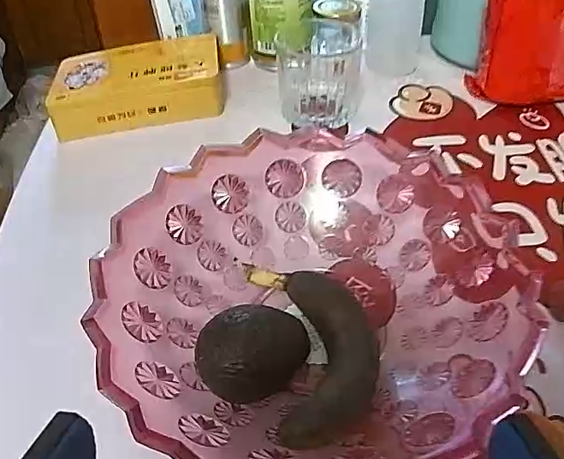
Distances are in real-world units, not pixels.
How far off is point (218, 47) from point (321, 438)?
435mm

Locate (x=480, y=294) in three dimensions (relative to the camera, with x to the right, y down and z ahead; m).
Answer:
(0.129, 0.040, 0.323)

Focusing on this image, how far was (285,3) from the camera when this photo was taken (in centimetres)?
52.6

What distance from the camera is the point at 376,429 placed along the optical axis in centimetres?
27.7

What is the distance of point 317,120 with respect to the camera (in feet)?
1.677

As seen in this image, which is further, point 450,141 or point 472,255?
point 450,141

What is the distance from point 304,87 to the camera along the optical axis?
486 mm

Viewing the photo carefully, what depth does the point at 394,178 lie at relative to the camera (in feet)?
1.267

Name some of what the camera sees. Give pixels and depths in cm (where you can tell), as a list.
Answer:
- avocado (246, 352): 27.8 cm
- pink glass bowl (221, 211)
- dark banana (341, 356): 30.5 cm

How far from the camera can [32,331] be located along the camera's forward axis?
366 mm

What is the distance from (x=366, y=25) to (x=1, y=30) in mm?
1727

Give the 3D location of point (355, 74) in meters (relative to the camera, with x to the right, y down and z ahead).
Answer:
(0.070, -0.151, 0.491)

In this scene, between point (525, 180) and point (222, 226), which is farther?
point (525, 180)

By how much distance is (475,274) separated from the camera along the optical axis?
33.3 centimetres

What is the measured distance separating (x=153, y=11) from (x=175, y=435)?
20.09 inches

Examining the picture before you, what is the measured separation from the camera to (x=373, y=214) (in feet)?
1.287

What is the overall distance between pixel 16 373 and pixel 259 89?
38.4 cm

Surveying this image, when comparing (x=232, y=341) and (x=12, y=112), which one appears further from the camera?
(x=12, y=112)
